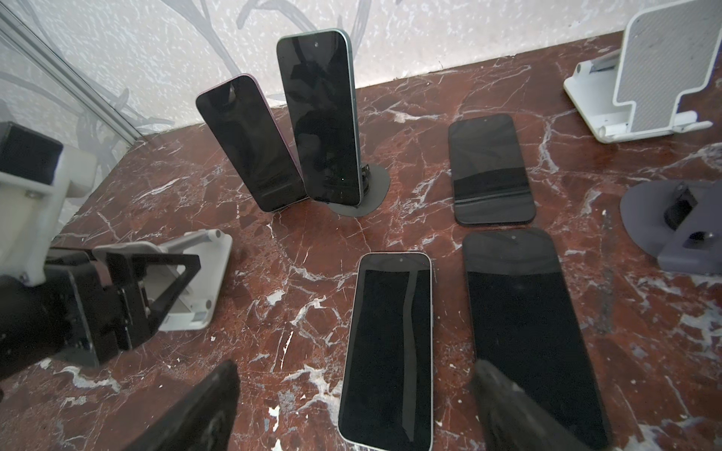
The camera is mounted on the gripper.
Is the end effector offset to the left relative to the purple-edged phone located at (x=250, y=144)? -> no
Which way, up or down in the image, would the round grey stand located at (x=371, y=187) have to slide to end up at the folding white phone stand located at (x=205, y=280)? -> down
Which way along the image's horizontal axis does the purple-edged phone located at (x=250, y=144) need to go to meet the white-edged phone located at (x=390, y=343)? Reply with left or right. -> right
